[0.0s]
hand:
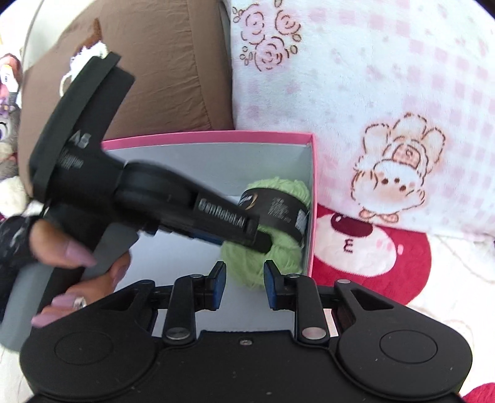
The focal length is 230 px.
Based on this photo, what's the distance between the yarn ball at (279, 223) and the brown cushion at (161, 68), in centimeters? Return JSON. {"value_cm": 20.9}
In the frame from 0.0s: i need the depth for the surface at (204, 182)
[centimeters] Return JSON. {"value_cm": 30.3}
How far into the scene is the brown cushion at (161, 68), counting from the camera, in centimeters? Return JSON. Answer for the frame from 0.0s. {"value_cm": 20.7}
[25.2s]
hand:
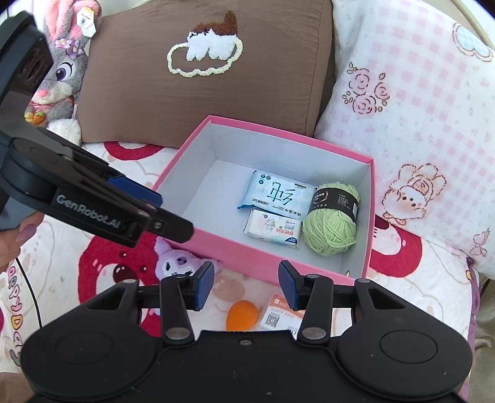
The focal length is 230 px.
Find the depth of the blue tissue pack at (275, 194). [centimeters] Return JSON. {"value_cm": 38.5}
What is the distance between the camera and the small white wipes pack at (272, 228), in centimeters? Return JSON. {"value_cm": 35.3}
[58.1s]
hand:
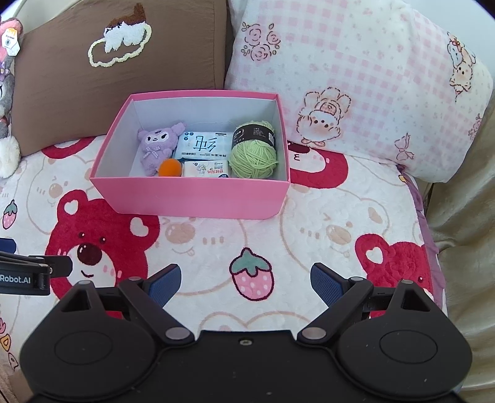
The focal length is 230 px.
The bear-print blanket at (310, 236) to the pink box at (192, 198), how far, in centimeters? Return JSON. {"value_cm": 19.7}
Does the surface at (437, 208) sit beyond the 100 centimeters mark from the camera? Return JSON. {"value": false}
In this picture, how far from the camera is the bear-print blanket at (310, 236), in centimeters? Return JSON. {"value_cm": 37.0}
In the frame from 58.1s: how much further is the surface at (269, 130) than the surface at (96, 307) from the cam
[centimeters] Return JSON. {"value_cm": 32.8}
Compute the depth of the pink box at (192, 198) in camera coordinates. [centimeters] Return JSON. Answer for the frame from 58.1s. {"value_cm": 32.2}
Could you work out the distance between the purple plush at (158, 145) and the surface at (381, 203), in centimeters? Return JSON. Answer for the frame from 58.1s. {"value_cm": 45.1}
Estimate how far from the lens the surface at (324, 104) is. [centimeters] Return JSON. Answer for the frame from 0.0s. {"value_cm": 18.9}
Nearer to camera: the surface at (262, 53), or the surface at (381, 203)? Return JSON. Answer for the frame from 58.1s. {"value": "surface at (262, 53)"}
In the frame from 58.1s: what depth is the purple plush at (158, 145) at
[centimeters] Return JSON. {"value_cm": 39.5}
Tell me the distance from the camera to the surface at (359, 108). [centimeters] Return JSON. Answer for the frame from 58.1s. {"value_cm": 37.9}
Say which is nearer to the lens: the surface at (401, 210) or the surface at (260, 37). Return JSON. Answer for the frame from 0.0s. {"value": "surface at (260, 37)"}
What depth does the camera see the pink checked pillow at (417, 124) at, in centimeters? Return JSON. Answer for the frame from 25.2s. {"value_cm": 24.7}
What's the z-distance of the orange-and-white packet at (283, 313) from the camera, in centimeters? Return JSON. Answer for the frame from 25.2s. {"value_cm": 27.9}
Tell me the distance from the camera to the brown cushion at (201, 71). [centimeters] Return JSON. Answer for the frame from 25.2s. {"value_cm": 32.4}
